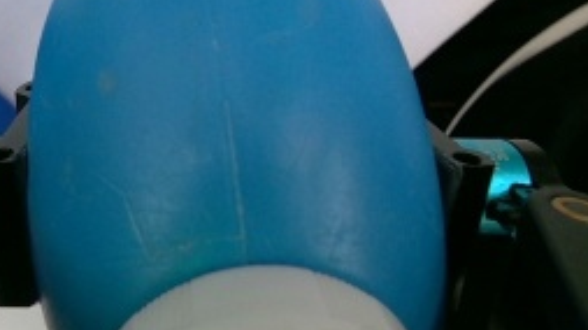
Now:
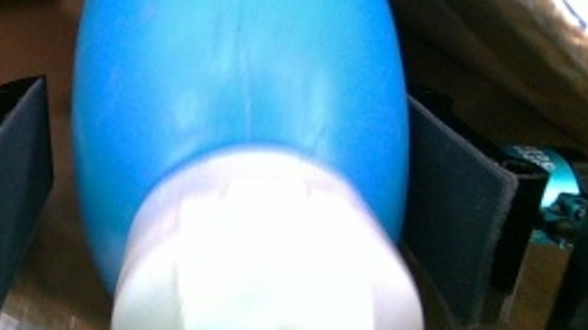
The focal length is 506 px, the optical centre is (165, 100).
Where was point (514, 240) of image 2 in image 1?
on the gripper
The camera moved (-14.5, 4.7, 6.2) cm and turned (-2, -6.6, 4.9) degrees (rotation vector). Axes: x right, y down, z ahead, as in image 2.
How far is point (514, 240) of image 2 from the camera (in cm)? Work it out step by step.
In image 1: it moves with the camera, so can't triangulate
Depth ≈ 7.0 cm
